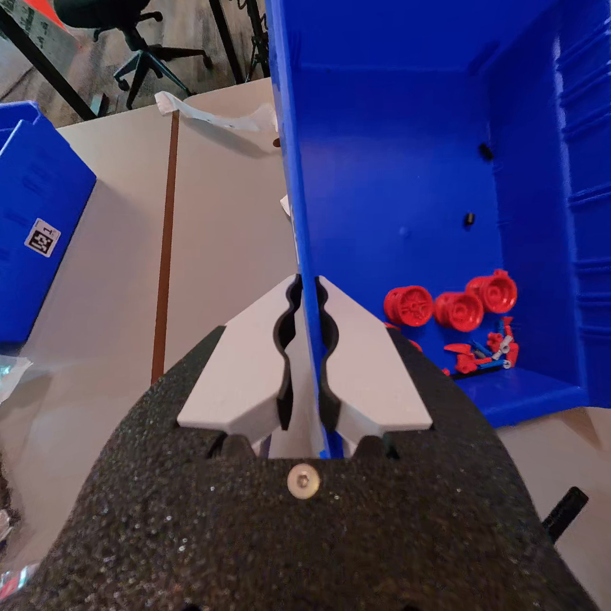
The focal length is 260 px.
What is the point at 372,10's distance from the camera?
0.542 ft

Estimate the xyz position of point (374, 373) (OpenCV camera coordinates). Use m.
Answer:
(0.021, 0.021, 0.078)

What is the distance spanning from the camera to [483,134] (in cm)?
21.5

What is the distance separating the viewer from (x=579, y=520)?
19.1 centimetres

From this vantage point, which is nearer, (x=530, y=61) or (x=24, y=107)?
(x=530, y=61)

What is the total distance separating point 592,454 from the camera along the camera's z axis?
0.672 feet

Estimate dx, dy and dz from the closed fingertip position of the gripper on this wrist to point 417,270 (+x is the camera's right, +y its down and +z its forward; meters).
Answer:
(0.092, -0.014, 0.057)

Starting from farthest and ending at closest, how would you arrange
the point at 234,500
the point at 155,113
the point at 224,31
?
the point at 224,31, the point at 155,113, the point at 234,500

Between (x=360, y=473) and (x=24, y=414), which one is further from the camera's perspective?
(x=24, y=414)

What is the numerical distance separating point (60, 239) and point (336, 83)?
1.303ft

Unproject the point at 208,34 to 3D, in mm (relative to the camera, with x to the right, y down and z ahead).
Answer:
(-747, -2081, 1971)

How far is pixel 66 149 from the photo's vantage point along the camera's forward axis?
353 millimetres

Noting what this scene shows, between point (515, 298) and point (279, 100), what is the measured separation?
0.219 meters

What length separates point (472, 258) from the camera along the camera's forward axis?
0.217 m

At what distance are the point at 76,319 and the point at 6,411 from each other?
0.116 metres

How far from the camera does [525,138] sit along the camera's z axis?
0.195m

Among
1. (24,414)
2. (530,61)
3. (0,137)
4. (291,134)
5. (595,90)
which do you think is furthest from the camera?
(0,137)

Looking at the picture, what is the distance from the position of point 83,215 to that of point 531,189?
1.754 ft

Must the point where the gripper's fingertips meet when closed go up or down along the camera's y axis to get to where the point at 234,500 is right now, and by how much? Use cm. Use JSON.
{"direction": "down", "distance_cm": 5.0}

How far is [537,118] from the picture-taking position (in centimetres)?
18.7

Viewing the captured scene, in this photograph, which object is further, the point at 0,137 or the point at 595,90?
the point at 0,137

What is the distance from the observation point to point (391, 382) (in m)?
0.075

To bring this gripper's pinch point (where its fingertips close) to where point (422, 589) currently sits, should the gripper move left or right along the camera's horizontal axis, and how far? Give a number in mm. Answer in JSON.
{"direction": "right", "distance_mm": 17}

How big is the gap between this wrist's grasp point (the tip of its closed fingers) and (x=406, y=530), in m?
0.122

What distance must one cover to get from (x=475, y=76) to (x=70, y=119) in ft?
8.578

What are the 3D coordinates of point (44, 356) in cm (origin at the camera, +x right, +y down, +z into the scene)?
(-30.8, 6.1, 30.2)

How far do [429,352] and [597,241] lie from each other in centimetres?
12.7
